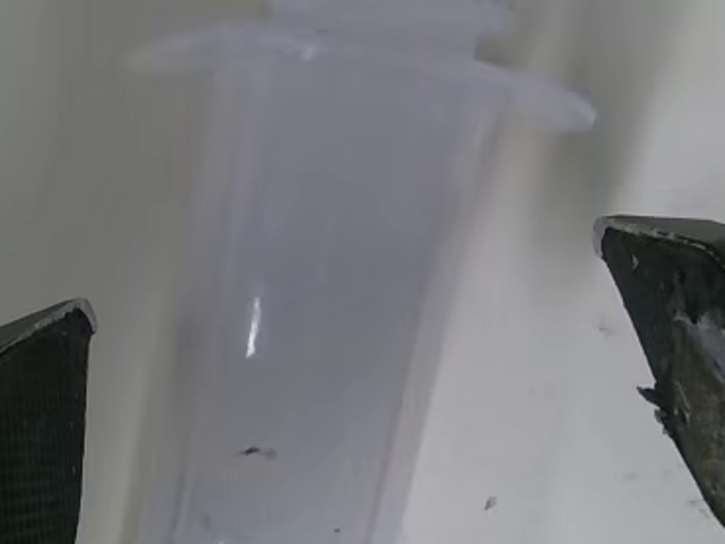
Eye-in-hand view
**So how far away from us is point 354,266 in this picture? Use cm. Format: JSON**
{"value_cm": 10}

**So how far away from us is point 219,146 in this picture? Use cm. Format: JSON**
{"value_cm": 10}

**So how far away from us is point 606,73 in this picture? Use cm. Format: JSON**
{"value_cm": 12}

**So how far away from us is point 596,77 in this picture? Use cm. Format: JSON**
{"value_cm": 12}

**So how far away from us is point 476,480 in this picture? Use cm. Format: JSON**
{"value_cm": 12}

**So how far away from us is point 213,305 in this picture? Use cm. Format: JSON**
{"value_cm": 10}

